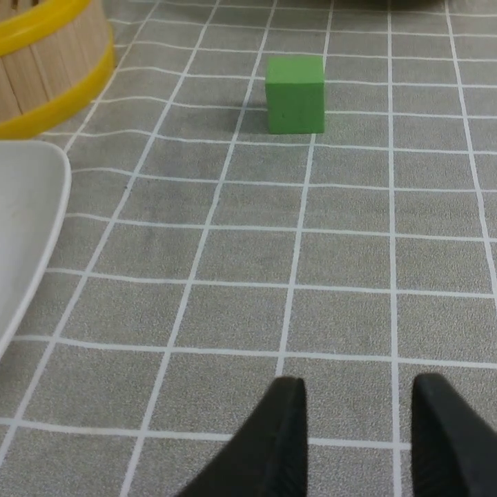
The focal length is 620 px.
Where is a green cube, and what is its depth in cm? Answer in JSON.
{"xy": [296, 80], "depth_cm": 36.5}
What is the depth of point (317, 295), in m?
0.29
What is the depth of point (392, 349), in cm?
26.5
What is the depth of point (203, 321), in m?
0.28
